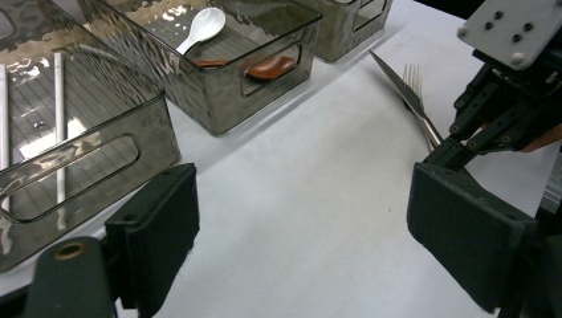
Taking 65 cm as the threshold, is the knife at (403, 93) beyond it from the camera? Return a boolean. False
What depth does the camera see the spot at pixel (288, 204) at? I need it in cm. 24 cm
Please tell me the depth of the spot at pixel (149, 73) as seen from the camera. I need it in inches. 12 in
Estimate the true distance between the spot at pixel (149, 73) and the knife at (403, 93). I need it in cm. 28 cm
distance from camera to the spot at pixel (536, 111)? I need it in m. 0.20 m
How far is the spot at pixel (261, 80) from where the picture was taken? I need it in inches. 13 in
